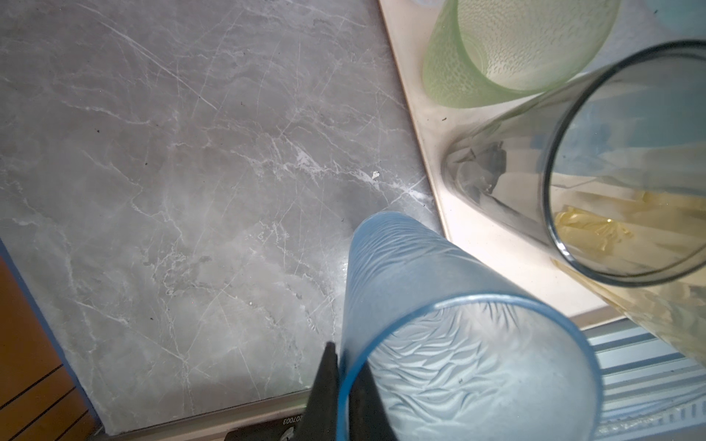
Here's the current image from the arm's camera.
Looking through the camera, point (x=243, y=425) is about twelve inches away.
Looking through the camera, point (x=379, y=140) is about nine inches away.
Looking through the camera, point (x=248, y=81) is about nine inches away.
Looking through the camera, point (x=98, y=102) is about nine inches away.
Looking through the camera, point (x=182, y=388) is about eleven inches away.
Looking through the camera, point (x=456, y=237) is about nine inches away.
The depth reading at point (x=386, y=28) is eight inches.
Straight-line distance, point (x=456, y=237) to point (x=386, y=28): seven inches.
